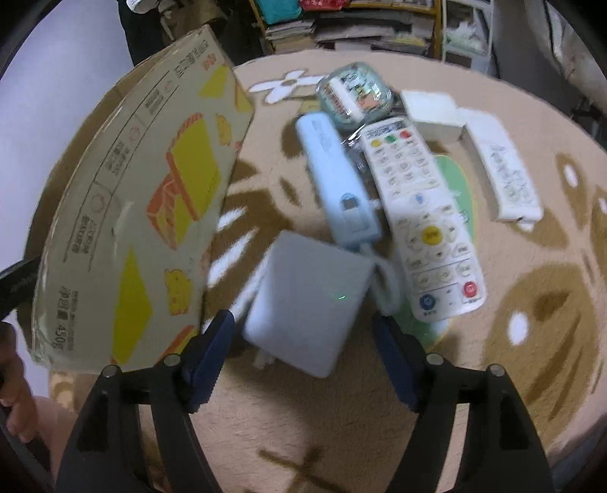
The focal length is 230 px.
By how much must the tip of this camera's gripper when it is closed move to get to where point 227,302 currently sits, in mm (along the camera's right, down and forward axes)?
(-51, -3, 16)

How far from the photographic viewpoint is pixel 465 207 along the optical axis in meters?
0.13

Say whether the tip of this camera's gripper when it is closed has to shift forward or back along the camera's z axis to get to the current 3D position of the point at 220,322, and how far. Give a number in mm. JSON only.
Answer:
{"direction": "back", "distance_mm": 30}

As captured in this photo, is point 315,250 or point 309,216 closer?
point 315,250

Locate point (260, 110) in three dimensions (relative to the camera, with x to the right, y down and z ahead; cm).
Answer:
(-4.6, -15.1, 21.5)

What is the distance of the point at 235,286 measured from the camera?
14.9 cm

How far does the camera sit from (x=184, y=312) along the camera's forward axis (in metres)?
0.13

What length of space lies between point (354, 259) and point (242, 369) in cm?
9.4

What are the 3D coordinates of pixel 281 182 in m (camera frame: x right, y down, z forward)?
(-0.016, -0.051, 0.168)

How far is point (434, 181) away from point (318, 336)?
0.11m

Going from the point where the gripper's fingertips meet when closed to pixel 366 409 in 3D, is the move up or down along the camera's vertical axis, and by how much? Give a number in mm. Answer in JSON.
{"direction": "down", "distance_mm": 50}

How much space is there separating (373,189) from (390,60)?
241 mm

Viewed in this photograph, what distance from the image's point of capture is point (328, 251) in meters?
0.12

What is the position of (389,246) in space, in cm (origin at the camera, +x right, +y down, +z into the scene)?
(5.1, -0.3, 13.3)

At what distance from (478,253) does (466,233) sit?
29 millimetres

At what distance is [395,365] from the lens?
79 mm

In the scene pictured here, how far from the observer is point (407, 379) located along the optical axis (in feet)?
0.22

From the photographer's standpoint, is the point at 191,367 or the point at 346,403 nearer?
the point at 191,367

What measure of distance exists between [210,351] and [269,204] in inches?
4.38

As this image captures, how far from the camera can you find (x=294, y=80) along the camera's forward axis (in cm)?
23.1

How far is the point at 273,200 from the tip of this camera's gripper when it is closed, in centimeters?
8.4

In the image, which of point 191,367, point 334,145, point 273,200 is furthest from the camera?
point 273,200

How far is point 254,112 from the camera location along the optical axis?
0.22m

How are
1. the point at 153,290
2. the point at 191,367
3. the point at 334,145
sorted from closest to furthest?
the point at 191,367
the point at 153,290
the point at 334,145

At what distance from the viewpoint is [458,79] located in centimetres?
18.6

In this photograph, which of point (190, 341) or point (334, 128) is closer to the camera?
point (190, 341)

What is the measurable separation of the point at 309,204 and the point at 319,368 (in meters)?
0.10
